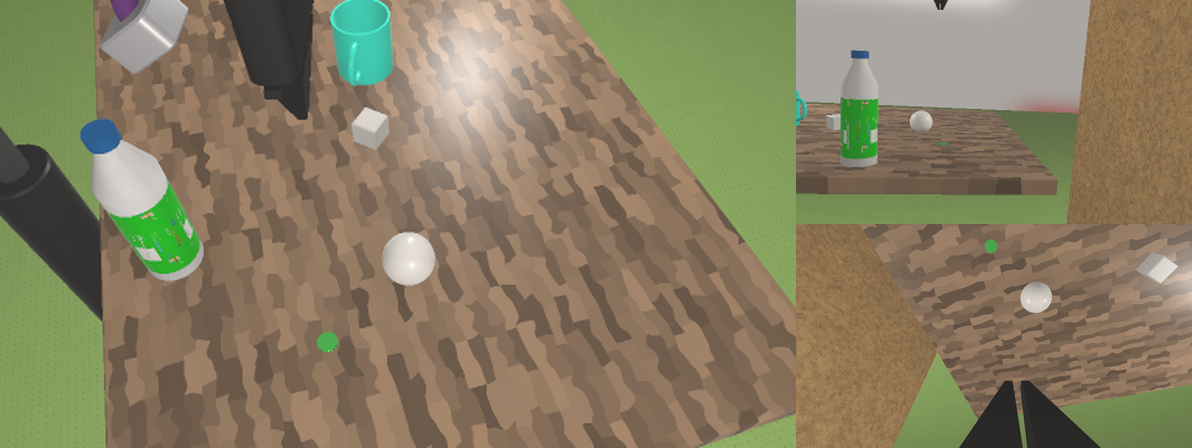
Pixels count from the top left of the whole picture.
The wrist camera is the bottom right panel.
Teleop check: in the wrist view, should I jog up or down to line up with the coin, and how far? Round it. Answer in a sentence.

Looking through the wrist camera, the vertical separation between the gripper's forward line and the coin is 3 cm up.

Which way should I jog the tool to line it up with the coin, left or right? Answer in a sentence.

With the gripper as reference, the coin sits to the left.

How far off is the cube from the fingertips in each gripper direction? Round it. Answer in a sentence.

The gripper-frame move from the fingertips to the cube is 25 cm right, 0 cm up and 26 cm forward.

Follow the gripper's pointing line: does it get within 3.1 cm of the ball? (Y/N)

N.

How much more must the gripper move forward for its fingers to be level with the ball? Round it. Answer in a sentence.

To be level with the ball, the gripper must still advance 24 cm.

Along the direction of approach, how far does the coin lie ahead of the tips? Round it. Answer in a sentence.

The forward distance from the fingertips along the approach axis to the coin is 29 cm.

